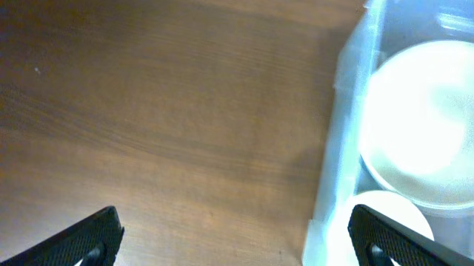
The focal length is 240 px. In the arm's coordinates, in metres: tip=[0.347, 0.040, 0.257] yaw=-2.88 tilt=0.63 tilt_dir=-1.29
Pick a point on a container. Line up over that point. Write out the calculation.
Container: at (402, 23)
Where the gripper would land: (238, 188)
Gap right in the picture ~ 0.212 m
Gap up in the picture ~ 0.217 m
Picture right, in the arm's axes = (cos(yaw), sin(yaw)) = (cos(-2.88), sin(-2.88)) = (-0.966, -0.259)
Picture up, in the arm's axes = (-sin(yaw), cos(yaw)) = (0.259, -0.966)
Move = gap right * picture right + gap up * picture up = 0.212 * (-0.966, -0.259) + 0.217 * (0.259, -0.966) = (-0.149, -0.265) m
Goal = tip + move = (0.347, 0.040) + (-0.149, -0.265) = (0.198, -0.225) m
Length of the move = sqrt((-0.149)**2 + (-0.265)**2) = 0.304 m
Lined up already (within 0.02 m)? 0.304 >= 0.02, so no
